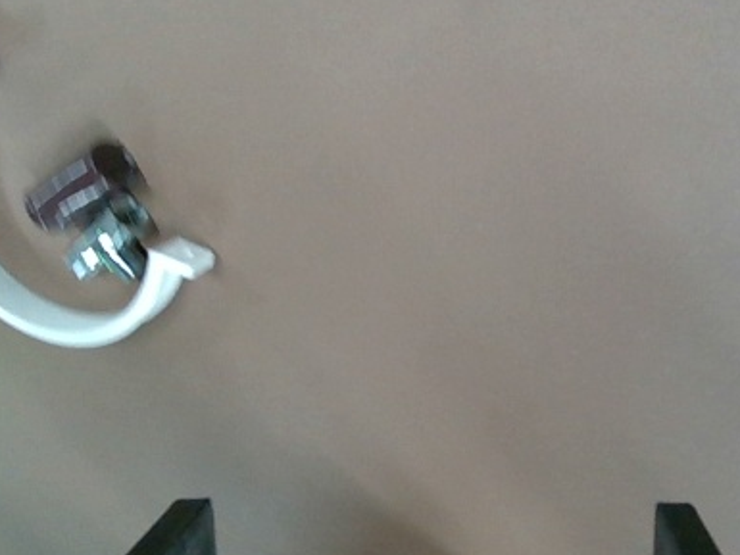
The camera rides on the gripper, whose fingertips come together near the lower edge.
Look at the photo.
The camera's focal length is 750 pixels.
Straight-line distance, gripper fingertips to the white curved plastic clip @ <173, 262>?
12.0 in
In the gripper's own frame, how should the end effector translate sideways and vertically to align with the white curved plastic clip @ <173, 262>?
6.4 in left and 1.6 in up
